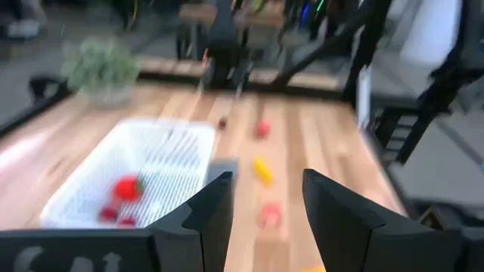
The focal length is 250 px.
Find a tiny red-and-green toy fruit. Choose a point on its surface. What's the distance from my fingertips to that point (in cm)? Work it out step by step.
Where the fingertips would meet: at (267, 181), depth ≈ 11.0 cm
Tiny red-and-green toy fruit: at (128, 187), depth ≈ 34.1 cm
Ahead = object depth − fingertip depth = 34.1 − 11.0 = 23.1 cm
Right of the fingertips ≈ -17.2 cm
Down from the fingertips ≈ 5.0 cm
Distance = √(ahead² + right² + down²) = √(23.1² + (-17.2)² + 5.0²) = 29.2 cm
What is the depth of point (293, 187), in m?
0.41
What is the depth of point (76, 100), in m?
0.60
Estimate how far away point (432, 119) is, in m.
0.67
